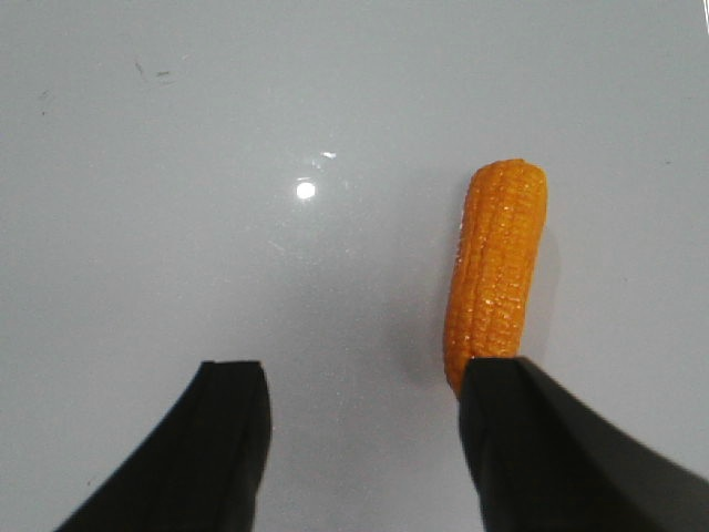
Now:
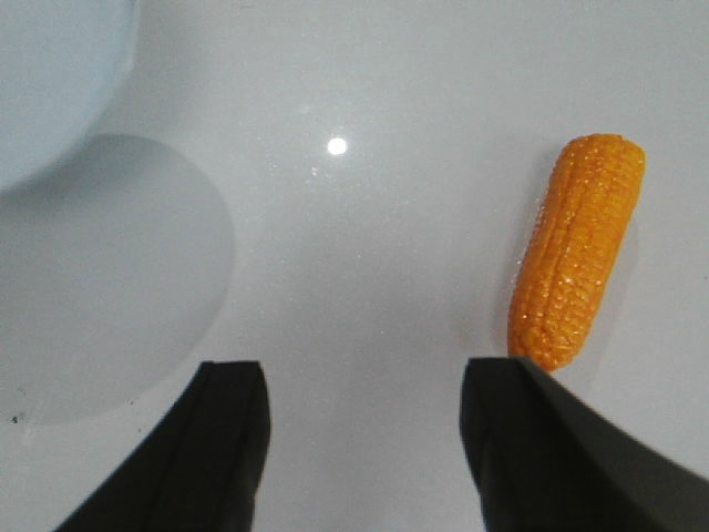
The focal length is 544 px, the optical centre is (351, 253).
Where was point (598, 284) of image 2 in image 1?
[518, 301]
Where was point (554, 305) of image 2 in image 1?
[479, 327]
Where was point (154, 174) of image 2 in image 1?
[86, 251]
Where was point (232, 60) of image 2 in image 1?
[154, 131]
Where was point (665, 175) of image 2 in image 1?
[571, 190]
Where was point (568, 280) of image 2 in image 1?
[488, 302]
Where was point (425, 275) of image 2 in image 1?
[361, 314]
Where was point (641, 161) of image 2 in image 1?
[542, 181]
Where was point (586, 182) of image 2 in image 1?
[493, 207]
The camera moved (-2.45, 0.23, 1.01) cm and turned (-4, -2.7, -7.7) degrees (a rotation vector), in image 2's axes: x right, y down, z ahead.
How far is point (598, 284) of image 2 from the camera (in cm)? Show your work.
In image 1: (518, 301)
Lens distortion: small
With the camera's turn undone = (518, 301) rotated by (4, 2.7, 7.7) degrees = (540, 287)
Parallax in x = 540 - 598 = -58 px
Pixels from centre = 540 - 351 = 189 px
Depth = (focal length · move right - pixels from centre · move ahead) / parallax = (544 · (-2.45) - 189 · 1.01) / (-58) = (-1332.8 - 190.89) / (-58) = -1523.69 / (-58) = 26.3 cm
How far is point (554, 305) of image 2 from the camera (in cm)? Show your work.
In image 1: (479, 327)
Lens distortion: small
With the camera's turn undone = (479, 327) rotated by (4, 2.7, 7.7) degrees = (497, 308)
Parallax in x = 497 - 554 = -57 px
Pixels from centre = 497 - 351 = 146 px
Depth = (focal length · move right - pixels from centre · move ahead) / parallax = (544 · (-2.45) - 146 · 1.01) / (-57) = (-1332.8 - 147.46) / (-57) = -1480.26 / (-57) = 26.0 cm
